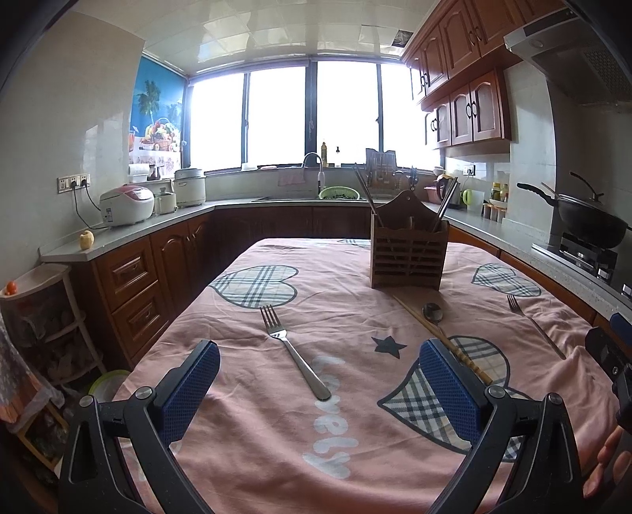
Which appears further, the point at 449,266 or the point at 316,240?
the point at 316,240

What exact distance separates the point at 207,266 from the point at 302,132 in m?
1.50

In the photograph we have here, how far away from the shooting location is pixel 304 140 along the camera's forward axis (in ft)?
6.92

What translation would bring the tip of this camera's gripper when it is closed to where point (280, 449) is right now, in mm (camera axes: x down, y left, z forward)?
(122, 32, 41)

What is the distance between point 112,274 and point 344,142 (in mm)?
2149

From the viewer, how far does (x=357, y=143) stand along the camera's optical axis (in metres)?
2.12

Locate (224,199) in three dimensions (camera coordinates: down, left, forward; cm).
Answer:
(-68.2, 89.7, 217.8)

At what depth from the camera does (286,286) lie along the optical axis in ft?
1.61

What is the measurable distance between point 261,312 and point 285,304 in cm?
4.8

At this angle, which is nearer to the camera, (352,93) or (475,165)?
(475,165)

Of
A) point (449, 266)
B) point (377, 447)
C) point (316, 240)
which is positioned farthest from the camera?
point (316, 240)

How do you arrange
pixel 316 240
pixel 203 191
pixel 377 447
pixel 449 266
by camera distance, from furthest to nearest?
pixel 203 191
pixel 316 240
pixel 449 266
pixel 377 447

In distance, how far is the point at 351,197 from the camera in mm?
1914

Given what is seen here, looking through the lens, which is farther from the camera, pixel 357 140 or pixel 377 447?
pixel 357 140

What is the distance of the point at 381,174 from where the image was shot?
78.11 inches

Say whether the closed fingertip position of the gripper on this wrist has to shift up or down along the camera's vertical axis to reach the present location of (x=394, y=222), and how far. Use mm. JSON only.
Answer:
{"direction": "up", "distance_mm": 138}

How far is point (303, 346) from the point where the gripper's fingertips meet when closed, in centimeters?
20.0

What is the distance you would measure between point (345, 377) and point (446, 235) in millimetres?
342

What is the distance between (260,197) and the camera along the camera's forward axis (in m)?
2.12

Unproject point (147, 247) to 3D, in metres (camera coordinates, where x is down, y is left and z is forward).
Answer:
(-0.112, 0.838, 0.998)

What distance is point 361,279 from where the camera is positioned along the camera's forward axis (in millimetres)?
527

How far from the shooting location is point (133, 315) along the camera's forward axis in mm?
884

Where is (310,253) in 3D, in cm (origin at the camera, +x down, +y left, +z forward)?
(-4.8, 2.0, 69.5)

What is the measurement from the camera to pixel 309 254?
67.8 cm

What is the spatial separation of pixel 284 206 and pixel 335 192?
1.649 ft

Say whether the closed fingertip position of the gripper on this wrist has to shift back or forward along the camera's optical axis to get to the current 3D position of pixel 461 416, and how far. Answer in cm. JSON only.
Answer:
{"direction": "back", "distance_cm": 6.7}

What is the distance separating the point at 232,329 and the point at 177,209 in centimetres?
169.0
